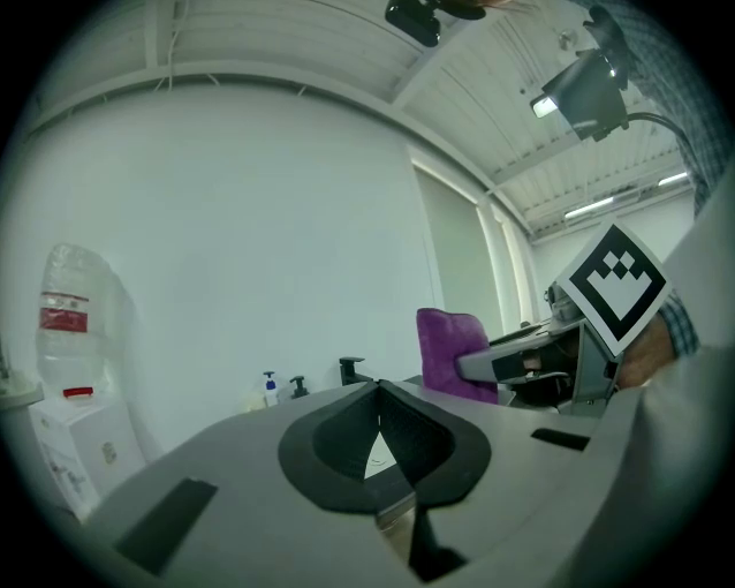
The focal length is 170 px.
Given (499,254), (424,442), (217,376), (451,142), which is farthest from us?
(499,254)

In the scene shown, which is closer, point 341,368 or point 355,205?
point 341,368

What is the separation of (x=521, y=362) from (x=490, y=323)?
1853 mm

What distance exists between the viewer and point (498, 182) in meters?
1.621

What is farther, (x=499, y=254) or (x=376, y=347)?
(x=499, y=254)

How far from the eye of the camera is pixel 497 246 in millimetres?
1786

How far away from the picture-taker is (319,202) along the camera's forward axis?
741mm

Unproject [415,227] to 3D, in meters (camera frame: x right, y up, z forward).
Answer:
(0.299, 0.417, 1.030)

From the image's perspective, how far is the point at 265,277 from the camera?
0.601 metres

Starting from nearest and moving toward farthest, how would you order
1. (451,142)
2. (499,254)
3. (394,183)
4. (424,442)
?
(424,442)
(394,183)
(451,142)
(499,254)

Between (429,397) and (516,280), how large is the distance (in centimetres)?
308.7

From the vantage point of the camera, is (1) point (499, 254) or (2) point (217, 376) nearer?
(2) point (217, 376)

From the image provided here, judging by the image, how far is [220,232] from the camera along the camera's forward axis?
53.3 centimetres

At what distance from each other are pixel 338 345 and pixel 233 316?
1.365 feet

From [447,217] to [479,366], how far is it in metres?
1.561

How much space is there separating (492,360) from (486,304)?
5.856ft

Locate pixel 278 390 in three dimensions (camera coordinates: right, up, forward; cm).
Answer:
(-33.2, -35.7, 55.9)

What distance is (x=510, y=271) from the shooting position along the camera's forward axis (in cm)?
196.9

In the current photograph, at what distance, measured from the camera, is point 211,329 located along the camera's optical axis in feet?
1.580

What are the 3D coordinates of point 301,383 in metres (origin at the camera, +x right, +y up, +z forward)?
(-0.247, -0.333, 0.586)

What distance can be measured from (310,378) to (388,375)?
0.377 meters

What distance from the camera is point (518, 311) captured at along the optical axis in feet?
6.585

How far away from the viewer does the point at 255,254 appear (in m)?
0.591
